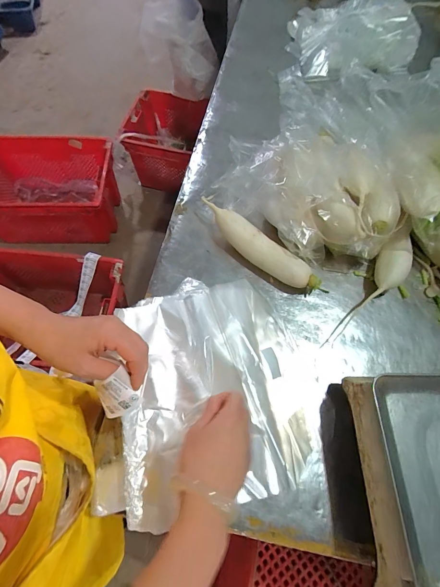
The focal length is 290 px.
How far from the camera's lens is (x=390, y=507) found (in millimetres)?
355

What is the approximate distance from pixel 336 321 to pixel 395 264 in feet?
0.504

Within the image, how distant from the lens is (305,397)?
0.479 m

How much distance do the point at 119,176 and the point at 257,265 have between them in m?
1.470

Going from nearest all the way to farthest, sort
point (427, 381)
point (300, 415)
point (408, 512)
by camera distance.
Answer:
point (408, 512), point (427, 381), point (300, 415)

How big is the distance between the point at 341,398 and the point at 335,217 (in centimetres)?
31.1

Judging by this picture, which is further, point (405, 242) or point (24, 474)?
point (405, 242)

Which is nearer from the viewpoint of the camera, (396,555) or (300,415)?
(396,555)

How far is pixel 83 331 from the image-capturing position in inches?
11.88

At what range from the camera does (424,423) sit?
14.90 inches

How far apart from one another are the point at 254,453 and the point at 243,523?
11.0cm

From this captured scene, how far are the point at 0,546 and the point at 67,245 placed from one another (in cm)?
159.8

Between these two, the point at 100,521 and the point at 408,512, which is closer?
the point at 408,512

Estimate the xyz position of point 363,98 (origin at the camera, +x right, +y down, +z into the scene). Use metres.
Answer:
(0.287, -0.390, 0.577)

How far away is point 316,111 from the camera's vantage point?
56.6 centimetres

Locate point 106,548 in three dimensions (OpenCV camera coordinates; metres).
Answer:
(-0.201, 0.452, 0.512)

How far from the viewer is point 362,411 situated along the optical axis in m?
0.409

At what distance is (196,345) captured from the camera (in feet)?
1.522

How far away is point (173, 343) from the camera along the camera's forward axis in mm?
465

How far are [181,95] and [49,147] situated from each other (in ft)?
2.575

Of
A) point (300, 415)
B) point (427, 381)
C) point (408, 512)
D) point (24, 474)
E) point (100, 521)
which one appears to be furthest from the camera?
point (100, 521)

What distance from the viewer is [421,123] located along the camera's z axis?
0.485 metres

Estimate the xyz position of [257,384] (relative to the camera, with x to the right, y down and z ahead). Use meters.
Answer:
(0.056, 0.134, 0.429)
